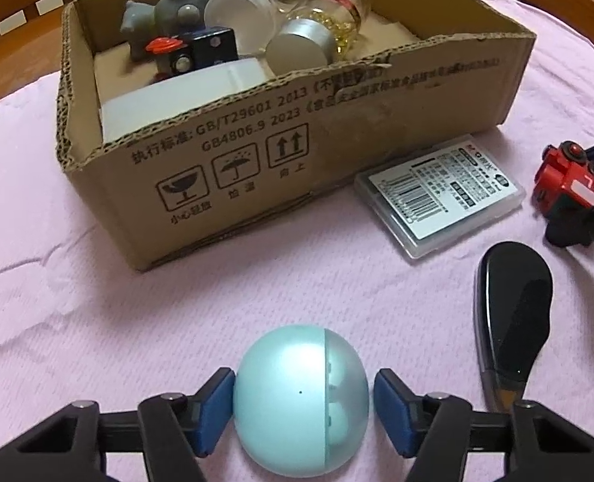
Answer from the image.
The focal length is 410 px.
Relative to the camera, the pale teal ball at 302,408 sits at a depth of 0.122 m.
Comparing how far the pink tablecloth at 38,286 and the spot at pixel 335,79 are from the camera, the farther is the pink tablecloth at 38,286.
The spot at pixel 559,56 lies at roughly 0.314 m from the camera.
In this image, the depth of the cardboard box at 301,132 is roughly 0.169 m.
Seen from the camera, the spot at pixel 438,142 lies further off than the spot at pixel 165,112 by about 0.052 m.
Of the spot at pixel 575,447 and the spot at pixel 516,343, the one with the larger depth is the spot at pixel 516,343.
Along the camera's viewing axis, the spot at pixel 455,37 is 0.164 m out.
